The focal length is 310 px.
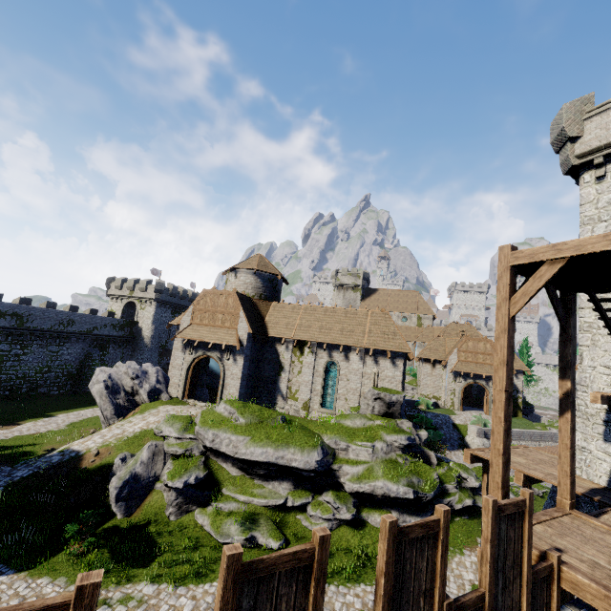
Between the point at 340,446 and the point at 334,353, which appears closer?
the point at 340,446

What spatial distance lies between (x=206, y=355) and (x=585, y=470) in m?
23.0

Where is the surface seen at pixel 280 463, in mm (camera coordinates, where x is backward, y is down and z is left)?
(-15594, 8065, 1291)

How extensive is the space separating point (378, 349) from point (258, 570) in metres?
22.0

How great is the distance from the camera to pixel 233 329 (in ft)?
79.7

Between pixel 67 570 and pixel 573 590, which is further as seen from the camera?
pixel 67 570

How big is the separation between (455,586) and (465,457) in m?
5.76

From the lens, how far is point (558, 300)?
26.3ft

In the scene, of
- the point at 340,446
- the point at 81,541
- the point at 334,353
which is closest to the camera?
the point at 81,541

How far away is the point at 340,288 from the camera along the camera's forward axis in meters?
68.9

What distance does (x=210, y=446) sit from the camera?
53.6 feet

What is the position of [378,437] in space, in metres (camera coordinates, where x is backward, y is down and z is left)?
(-18.00, 7.79, -4.30)

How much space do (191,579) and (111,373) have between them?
16.8 meters

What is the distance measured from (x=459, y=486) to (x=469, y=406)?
2645cm

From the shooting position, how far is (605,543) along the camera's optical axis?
20.5 ft

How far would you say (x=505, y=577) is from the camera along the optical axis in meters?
4.61

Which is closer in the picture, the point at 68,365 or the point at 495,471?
the point at 495,471

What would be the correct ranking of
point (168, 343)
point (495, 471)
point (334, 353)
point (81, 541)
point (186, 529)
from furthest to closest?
1. point (168, 343)
2. point (334, 353)
3. point (186, 529)
4. point (81, 541)
5. point (495, 471)

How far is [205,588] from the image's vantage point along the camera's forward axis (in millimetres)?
11453

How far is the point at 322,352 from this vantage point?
2512cm

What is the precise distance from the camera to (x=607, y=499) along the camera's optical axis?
10188mm

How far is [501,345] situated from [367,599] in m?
12.0

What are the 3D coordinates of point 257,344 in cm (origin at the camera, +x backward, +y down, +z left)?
(-2616, 331, 413)
